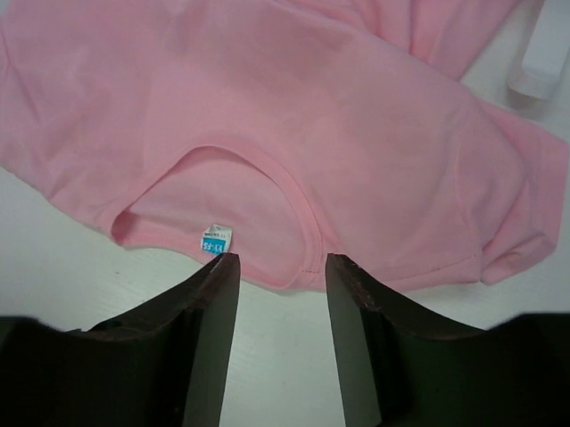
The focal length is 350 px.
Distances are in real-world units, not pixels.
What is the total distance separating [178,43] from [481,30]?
257 millimetres

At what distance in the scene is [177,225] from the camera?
0.303m

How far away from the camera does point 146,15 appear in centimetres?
30.9

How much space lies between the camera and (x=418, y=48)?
293 millimetres

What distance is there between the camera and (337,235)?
29.0cm

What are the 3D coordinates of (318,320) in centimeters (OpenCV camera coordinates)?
(2.8, 8.7, 28.6)

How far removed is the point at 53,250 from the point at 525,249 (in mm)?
404

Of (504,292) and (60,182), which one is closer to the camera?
(504,292)

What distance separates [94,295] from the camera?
0.311 m

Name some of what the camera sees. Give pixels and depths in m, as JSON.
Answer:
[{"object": "neck label", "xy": [214, 239], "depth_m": 0.297}]

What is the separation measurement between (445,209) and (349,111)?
0.109 meters

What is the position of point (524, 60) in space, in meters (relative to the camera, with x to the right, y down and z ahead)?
(0.182, -0.117, 0.265)

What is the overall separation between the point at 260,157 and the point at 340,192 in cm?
7.5

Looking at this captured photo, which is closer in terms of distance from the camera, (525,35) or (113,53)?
(525,35)

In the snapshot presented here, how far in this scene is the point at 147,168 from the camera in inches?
12.20

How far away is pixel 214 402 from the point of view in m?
0.105

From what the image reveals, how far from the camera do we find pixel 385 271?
0.283m
